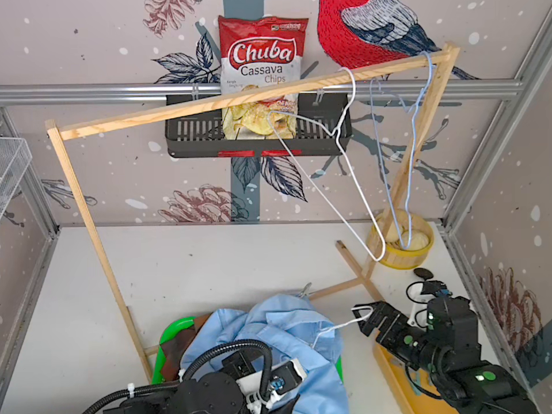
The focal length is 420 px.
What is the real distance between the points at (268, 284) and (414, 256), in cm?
39.2
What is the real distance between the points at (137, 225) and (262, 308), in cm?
57.1
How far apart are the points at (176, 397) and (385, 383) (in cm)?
61.0
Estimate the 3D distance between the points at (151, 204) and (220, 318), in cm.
52.4
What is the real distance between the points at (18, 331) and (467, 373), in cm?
100.6
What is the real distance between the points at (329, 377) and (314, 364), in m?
0.137
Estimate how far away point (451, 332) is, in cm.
59.8
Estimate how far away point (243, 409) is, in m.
0.560
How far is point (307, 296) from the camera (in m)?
0.943
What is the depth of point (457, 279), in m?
1.114
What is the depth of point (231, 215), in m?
1.273
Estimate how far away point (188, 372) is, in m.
0.472
